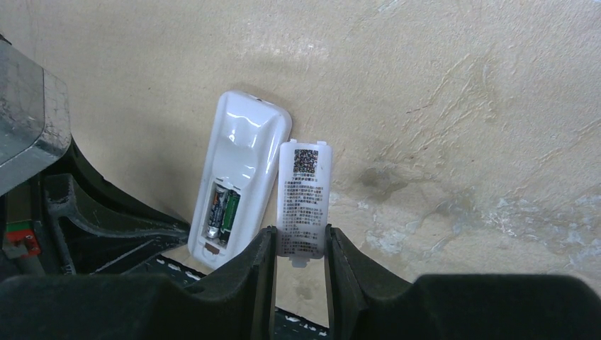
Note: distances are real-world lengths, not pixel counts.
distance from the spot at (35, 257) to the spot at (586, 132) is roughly 266 mm
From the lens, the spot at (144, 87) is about 228 mm away.
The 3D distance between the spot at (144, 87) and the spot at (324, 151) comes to 165 mm.
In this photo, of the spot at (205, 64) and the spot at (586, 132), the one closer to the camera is the spot at (586, 132).
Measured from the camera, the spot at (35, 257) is 138 mm away.
